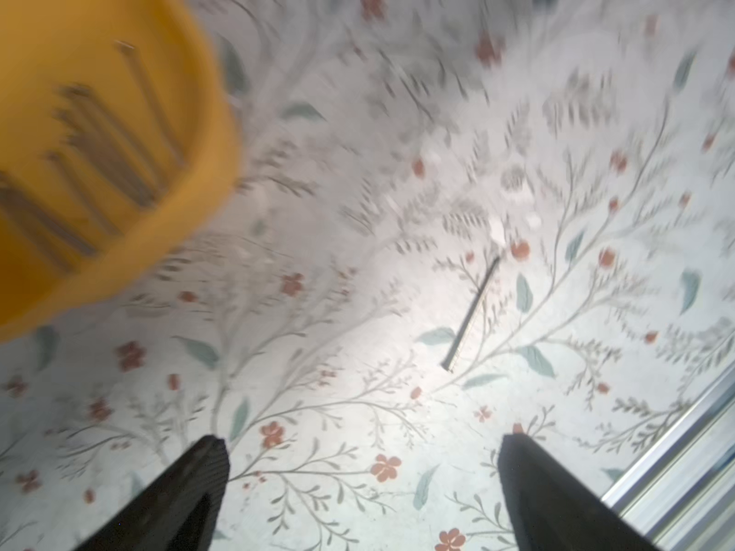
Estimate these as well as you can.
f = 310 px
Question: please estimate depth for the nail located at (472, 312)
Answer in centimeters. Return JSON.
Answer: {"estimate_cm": 20}

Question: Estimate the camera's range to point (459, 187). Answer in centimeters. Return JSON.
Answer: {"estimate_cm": 19}

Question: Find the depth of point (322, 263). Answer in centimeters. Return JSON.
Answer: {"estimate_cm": 19}

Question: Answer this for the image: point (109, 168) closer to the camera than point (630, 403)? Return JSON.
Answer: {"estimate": true}

